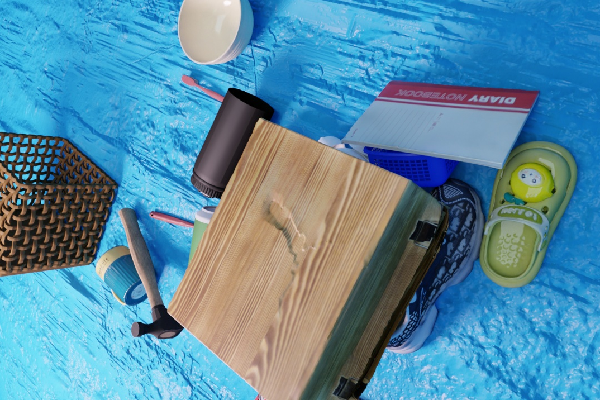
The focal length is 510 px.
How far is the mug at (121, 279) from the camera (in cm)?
108.0
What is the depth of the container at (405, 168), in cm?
69.5
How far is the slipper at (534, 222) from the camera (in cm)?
63.0
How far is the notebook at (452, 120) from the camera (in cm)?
66.4
